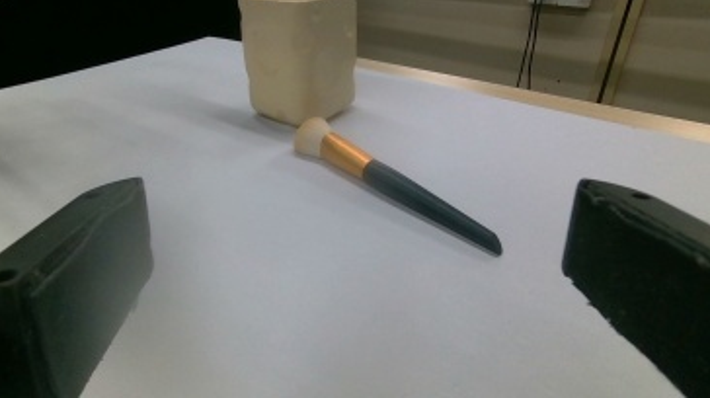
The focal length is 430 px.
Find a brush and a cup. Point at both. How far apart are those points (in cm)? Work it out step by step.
Brush: pixel (318, 143), depth: about 31.5 cm
Cup: pixel (299, 28), depth: about 32.4 cm
Gap across the image: about 9.0 cm
Depth gap = 32.4 - 31.5 = 0.9 cm
Total distance = sqrt(gap across the image^2 + depth gap^2) = sqrt(9.0^2 + 0.9^2) = 9.0 cm
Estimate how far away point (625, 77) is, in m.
1.252
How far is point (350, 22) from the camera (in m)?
0.359
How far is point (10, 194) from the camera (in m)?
0.296
